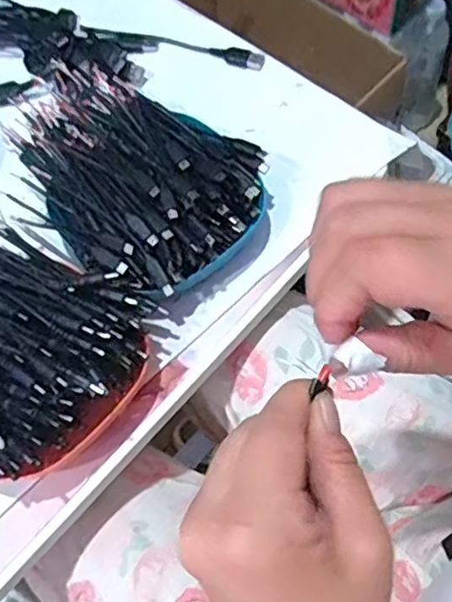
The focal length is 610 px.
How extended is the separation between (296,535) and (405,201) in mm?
125

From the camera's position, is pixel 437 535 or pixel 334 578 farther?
pixel 437 535

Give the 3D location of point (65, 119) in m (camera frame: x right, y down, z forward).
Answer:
(-0.108, -0.122, 0.481)

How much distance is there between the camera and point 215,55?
1.858ft

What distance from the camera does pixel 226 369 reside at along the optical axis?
18.40 inches

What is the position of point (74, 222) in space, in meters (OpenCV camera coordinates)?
(-0.098, -0.047, 0.445)

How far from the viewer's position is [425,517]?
39.2 centimetres

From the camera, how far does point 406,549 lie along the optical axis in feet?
1.197

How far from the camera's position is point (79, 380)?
1.182ft

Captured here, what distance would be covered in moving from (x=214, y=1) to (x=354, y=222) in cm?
83.1

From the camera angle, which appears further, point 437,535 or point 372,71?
point 372,71

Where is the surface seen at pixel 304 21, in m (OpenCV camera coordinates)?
(0.107, -0.339, 0.826)

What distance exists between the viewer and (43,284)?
0.402 m

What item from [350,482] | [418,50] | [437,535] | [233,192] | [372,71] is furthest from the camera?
[418,50]

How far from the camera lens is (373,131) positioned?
0.514 metres

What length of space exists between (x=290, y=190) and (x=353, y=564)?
342 millimetres

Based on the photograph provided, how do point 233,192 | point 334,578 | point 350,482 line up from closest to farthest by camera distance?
point 334,578
point 350,482
point 233,192

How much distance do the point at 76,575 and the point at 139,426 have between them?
11.8 cm

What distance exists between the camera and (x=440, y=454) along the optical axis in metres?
0.428

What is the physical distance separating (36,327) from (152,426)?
9.6 cm

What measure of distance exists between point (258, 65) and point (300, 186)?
133mm

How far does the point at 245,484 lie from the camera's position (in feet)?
0.640
